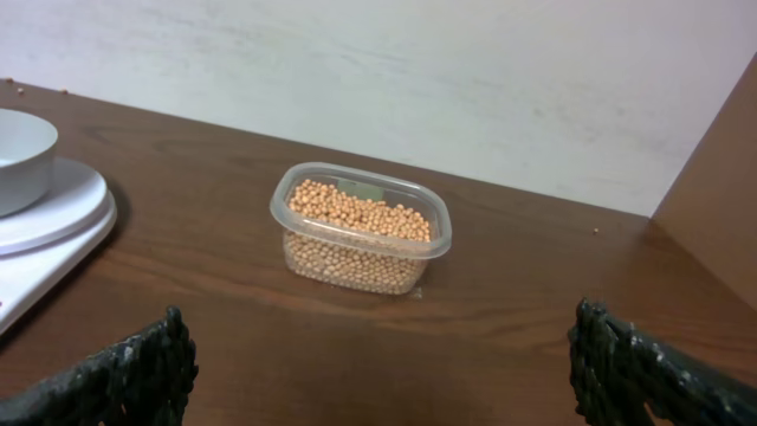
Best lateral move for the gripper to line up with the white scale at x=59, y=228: left.
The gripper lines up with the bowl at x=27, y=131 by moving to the left.
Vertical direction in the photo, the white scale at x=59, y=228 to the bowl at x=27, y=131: up.
